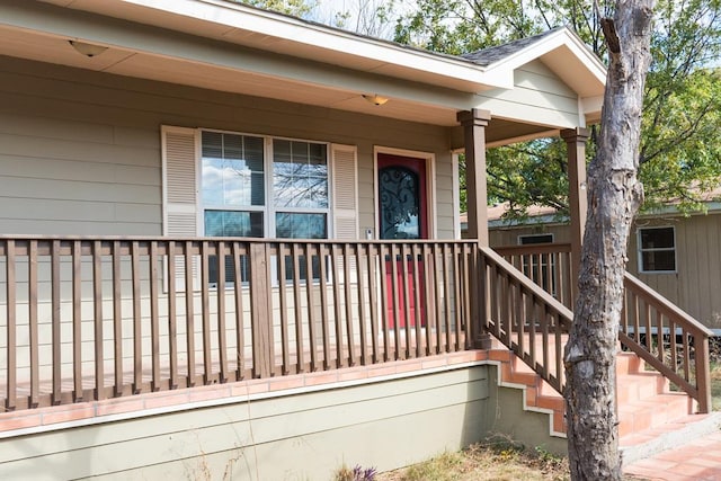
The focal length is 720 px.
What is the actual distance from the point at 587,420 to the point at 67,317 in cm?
391

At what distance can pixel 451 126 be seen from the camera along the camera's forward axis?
27.0 feet

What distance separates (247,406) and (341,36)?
2.71 m

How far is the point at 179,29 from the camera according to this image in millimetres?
4699

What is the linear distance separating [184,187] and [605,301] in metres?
3.96

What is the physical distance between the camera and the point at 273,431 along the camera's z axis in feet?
15.5

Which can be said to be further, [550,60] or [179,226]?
[550,60]

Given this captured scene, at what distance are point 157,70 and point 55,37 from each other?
1254 mm

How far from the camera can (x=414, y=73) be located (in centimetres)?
595

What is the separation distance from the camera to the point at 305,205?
691cm

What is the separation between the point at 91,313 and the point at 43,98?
1653 mm

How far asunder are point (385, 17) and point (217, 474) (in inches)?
525

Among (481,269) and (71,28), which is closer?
(71,28)

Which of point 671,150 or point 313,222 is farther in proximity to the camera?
point 671,150

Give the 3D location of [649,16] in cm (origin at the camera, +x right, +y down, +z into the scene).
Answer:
(139, -108, 345)

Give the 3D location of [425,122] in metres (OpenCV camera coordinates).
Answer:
(0.72, -1.32, 8.00)

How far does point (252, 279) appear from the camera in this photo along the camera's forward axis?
15.5ft

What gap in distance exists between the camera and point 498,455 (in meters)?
5.51

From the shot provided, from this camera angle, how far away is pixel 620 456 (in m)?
3.07

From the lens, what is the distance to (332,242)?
16.8ft

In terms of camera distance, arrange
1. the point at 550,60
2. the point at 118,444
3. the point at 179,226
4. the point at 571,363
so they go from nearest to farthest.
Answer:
the point at 571,363, the point at 118,444, the point at 179,226, the point at 550,60

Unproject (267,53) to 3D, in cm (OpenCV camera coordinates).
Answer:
(-67, -135, 518)

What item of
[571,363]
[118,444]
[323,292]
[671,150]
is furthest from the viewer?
[671,150]
